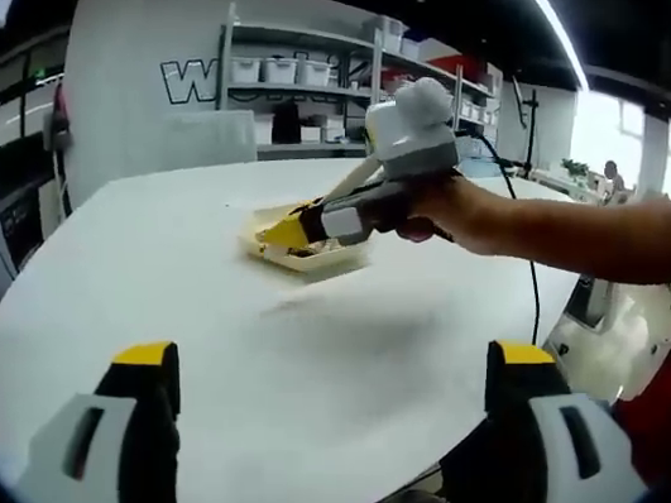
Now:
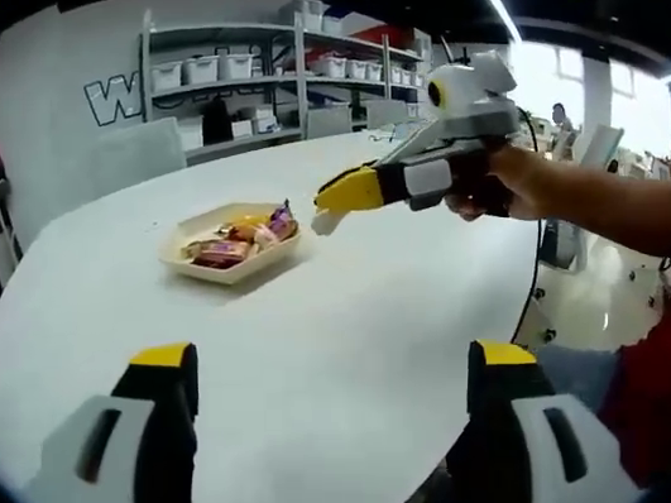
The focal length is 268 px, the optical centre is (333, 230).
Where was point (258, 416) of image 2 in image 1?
[312, 382]
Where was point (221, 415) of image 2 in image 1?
[279, 376]
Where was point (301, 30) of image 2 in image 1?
[380, 49]
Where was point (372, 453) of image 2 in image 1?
[403, 427]
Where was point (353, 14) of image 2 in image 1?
[430, 40]
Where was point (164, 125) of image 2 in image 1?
[240, 117]
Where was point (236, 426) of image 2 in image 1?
[291, 387]
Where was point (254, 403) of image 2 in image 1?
[311, 371]
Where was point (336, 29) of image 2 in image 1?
[414, 53]
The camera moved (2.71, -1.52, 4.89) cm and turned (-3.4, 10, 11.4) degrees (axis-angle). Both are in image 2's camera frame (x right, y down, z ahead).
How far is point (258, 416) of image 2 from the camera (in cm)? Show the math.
Match in image 1: (312, 382)
Lens distortion: too large to triangulate
Depth by eye ~ 15.7 cm
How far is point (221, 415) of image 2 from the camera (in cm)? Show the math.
Match in image 1: (279, 376)
Lens distortion: too large to triangulate
Depth by eye ~ 15.4 cm
